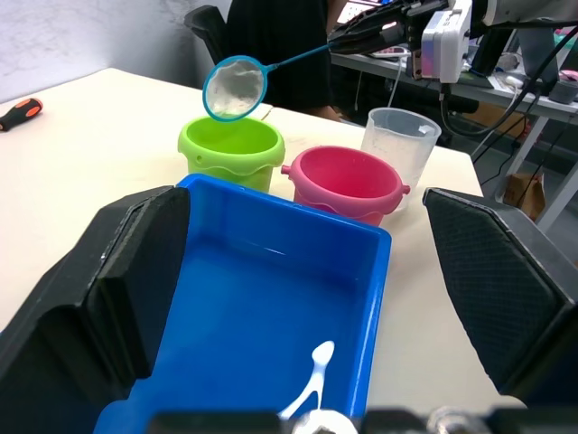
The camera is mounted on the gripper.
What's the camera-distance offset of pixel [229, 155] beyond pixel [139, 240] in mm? about 300 mm
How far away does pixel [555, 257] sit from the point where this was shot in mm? about 62 mm
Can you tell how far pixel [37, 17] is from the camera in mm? about 647 mm
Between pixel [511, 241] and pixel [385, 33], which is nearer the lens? pixel [511, 241]
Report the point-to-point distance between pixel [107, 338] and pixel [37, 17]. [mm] about 825 mm
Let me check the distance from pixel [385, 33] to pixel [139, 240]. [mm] about 358 mm
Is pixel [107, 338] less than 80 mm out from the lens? yep
